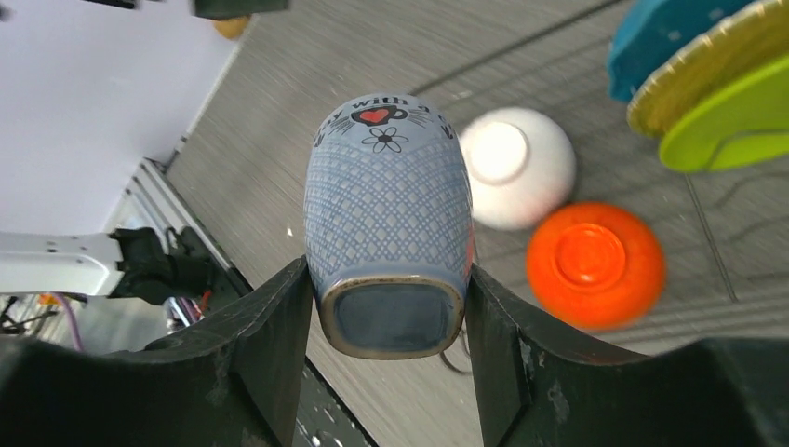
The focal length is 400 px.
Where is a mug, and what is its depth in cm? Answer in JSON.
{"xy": [387, 191], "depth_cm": 12.1}
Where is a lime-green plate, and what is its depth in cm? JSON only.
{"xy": [729, 135], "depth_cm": 27.2}
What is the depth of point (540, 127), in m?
0.344
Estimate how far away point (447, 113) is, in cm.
47.4
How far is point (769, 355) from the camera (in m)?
0.033
